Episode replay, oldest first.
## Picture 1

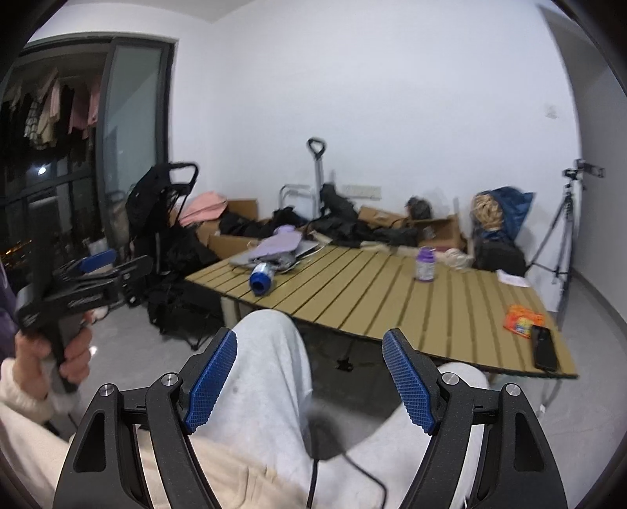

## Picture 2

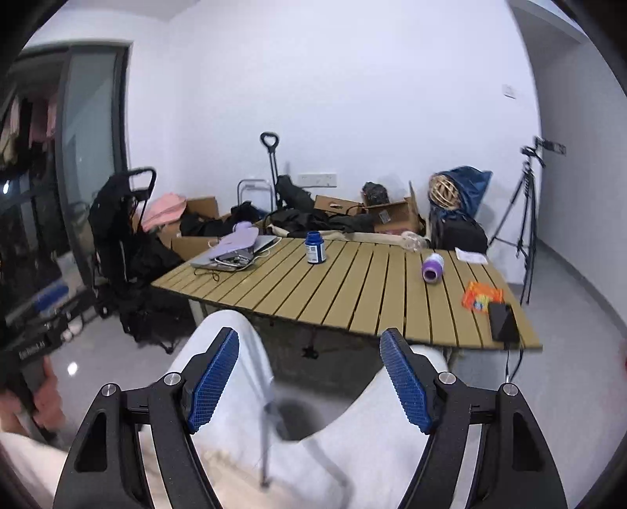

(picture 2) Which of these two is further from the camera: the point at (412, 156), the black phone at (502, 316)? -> point at (412, 156)
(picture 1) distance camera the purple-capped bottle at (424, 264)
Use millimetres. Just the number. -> 667
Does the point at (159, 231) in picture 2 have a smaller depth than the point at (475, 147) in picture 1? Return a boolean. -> false
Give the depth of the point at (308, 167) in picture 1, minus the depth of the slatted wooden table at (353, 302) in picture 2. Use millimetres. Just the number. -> 962
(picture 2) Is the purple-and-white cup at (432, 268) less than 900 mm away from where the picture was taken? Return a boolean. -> true
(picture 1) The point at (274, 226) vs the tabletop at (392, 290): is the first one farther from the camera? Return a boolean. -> true
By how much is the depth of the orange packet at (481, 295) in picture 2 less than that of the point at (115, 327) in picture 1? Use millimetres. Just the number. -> 677
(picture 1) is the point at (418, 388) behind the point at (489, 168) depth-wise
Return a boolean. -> false
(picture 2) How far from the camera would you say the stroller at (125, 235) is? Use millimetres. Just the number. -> 1053
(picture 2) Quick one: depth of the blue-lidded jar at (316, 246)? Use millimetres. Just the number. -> 766
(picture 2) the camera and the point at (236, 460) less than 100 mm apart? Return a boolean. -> false
